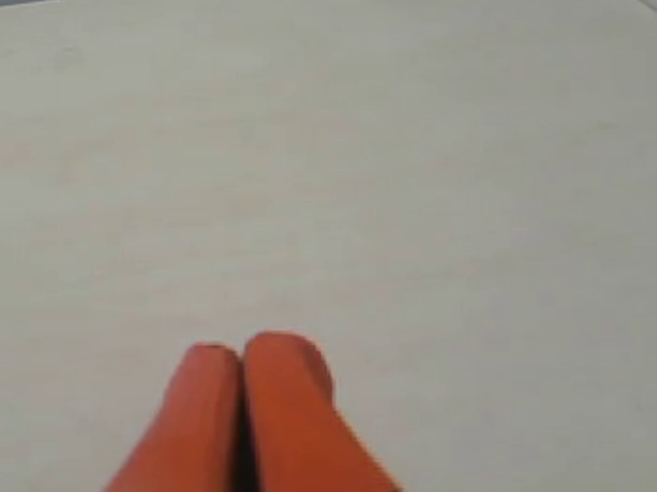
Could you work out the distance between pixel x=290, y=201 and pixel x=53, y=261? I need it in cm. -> 11.4 cm
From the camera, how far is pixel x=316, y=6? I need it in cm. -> 61.4 cm
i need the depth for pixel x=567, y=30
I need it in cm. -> 57.5 cm
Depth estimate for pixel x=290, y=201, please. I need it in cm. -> 44.1 cm
